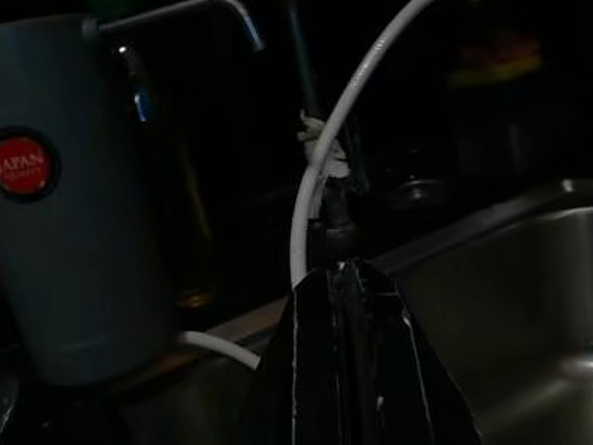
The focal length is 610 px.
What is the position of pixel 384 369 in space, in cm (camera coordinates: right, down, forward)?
(1.1, 1.8, 7.6)

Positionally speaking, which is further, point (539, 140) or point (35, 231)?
point (539, 140)

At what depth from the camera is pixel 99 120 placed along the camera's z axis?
1.290 ft

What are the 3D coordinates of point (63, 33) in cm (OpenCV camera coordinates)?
(-14.5, -11.8, 37.4)

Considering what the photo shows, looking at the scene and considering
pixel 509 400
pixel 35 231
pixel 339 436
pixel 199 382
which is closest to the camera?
pixel 339 436

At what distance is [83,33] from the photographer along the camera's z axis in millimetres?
383

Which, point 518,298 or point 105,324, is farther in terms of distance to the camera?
point 518,298

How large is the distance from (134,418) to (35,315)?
3.92 inches

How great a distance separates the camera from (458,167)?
701 millimetres

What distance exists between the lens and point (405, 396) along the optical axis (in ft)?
0.239

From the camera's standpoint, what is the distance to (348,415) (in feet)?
0.234

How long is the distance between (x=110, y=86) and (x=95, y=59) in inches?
0.78

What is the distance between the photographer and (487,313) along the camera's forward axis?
0.595 meters

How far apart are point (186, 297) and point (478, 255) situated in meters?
0.280

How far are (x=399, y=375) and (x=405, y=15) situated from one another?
0.419m

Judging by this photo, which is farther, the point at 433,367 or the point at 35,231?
the point at 35,231

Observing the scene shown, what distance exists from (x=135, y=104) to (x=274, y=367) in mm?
428

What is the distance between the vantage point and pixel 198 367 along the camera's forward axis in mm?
475

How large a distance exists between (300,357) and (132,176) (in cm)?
36.3

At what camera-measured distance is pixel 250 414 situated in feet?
0.238

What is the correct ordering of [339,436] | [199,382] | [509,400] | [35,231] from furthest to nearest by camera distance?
1. [509,400]
2. [199,382]
3. [35,231]
4. [339,436]

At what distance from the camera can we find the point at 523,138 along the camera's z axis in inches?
26.16

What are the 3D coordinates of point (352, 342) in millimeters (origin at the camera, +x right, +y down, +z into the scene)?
(7, 16, 82)
